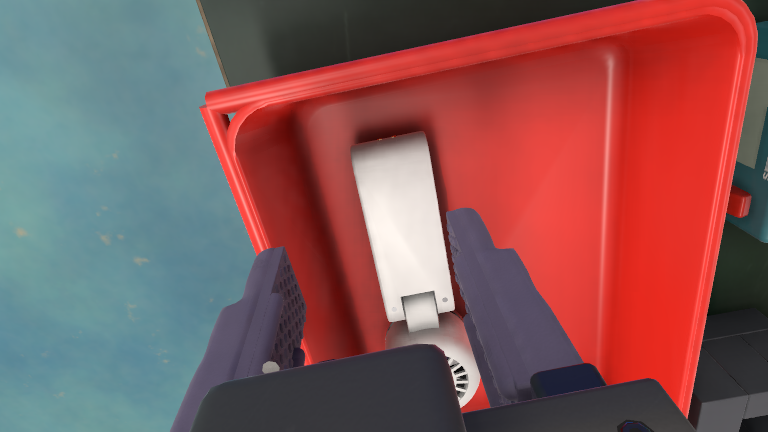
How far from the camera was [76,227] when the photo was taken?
1.09m

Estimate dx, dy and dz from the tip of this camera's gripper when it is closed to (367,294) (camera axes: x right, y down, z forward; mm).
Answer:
(-7, 37, 139)

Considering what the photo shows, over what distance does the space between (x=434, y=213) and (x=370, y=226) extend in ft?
0.12

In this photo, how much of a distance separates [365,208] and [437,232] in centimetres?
4.2

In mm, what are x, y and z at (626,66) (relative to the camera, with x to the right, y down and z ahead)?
(127, -79, 231)

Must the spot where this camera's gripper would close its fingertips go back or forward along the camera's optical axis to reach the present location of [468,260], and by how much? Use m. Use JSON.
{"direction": "back", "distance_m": 0.036}

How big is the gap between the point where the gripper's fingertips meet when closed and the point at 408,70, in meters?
0.07

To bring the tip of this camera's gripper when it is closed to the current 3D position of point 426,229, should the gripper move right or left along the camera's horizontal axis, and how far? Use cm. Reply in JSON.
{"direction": "right", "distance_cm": 2.7}

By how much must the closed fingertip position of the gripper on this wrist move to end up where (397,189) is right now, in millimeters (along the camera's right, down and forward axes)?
(11, -30, 77)

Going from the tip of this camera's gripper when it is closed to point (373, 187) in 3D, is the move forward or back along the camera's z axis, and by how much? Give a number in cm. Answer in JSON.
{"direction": "forward", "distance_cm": 7.7}

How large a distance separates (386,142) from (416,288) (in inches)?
3.38

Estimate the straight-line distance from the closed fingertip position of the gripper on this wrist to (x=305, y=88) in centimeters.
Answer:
7.2

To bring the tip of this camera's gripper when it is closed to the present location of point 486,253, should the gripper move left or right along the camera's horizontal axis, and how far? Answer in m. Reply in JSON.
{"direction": "right", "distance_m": 0.032}

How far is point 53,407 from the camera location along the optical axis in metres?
1.36

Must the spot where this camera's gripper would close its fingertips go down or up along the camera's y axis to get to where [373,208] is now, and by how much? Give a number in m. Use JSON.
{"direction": "up", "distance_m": 0.020}

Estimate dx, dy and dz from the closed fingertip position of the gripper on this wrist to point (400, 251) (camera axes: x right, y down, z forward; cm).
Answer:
(1.3, 0.4, 9.0)

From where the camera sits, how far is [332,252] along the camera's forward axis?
27.8cm

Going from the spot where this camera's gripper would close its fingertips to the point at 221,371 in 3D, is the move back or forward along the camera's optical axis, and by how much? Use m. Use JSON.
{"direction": "back", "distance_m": 0.055}

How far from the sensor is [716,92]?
185 millimetres

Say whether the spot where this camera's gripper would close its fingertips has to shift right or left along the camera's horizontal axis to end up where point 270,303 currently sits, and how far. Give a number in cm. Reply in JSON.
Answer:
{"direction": "left", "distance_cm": 2.8}
